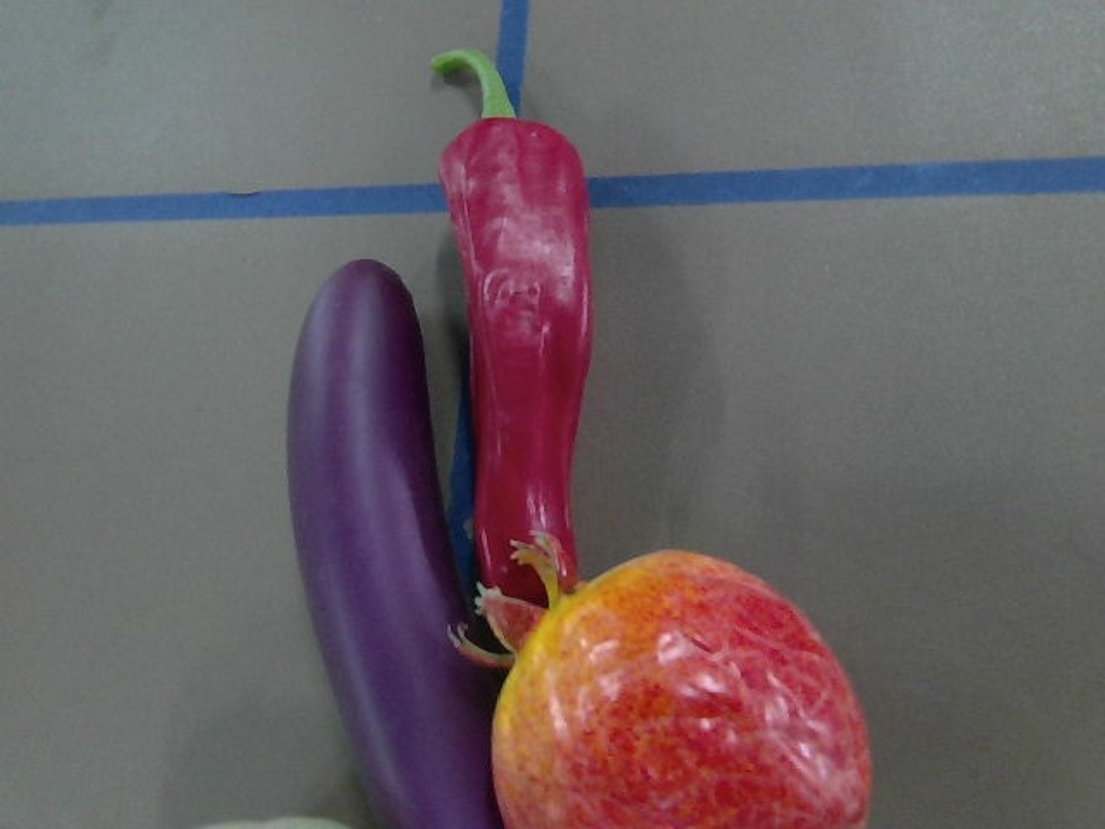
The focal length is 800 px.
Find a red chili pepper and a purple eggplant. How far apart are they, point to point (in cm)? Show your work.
Red chili pepper: pixel (511, 173), depth ≈ 21.9 cm
Purple eggplant: pixel (416, 703), depth ≈ 19.6 cm
Gap in the image plane ≈ 13.9 cm
Depth gap = 21.9 − 19.6 = 2.3 cm
Straight-line distance = √(gap in the image plane² + depth gap²) = √(13.9² + 2.3²) = 14.1 cm
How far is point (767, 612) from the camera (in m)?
0.163
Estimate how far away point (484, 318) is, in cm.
20.9
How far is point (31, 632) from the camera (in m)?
0.270
